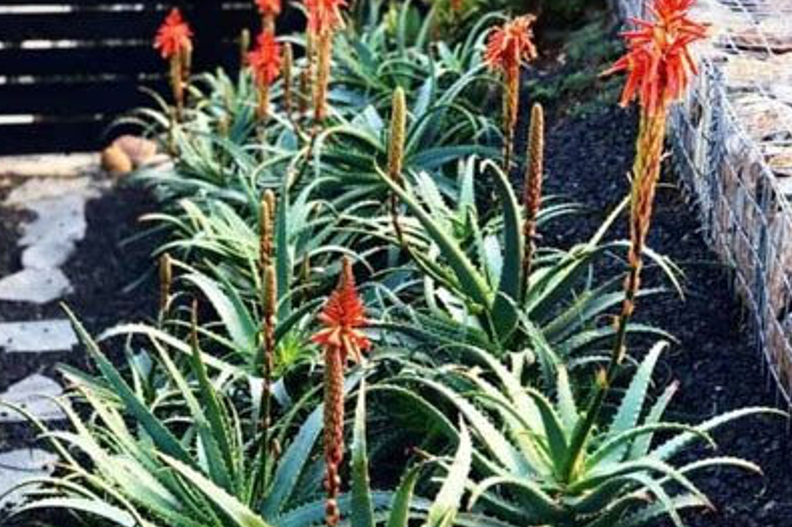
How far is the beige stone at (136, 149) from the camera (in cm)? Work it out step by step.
Edge pixels: (113, 145), (157, 145)
Actual size ≈ 20.0 cm
Apparent size = 157 − 113 = 44 px
Focal length ≈ 1750 px
Depth = focal length × actual size / apparent size = 1750 × 20.0 / 44 = 795.5 cm
